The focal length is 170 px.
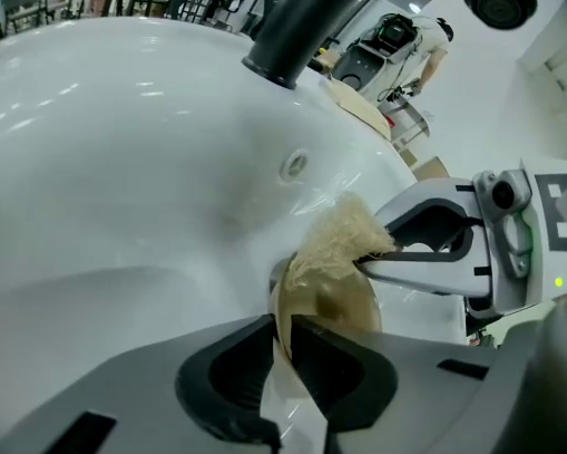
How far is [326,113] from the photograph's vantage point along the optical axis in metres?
0.144

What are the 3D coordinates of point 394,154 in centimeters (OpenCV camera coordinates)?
(21.1, -14.0, 27.4)

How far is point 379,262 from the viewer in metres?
0.118

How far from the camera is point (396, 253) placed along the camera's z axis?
0.375 feet

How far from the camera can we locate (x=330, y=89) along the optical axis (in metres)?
0.176

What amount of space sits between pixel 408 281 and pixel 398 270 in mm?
11

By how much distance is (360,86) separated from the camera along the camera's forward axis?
42.01 inches

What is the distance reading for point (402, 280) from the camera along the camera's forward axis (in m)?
0.105

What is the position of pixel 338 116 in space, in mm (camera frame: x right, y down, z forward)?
(60, -121, 162)

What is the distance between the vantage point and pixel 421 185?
119 mm

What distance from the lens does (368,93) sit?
1.111 metres

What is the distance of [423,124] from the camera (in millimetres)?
1235

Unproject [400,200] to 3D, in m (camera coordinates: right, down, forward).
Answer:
(0.100, -0.024, 0.126)
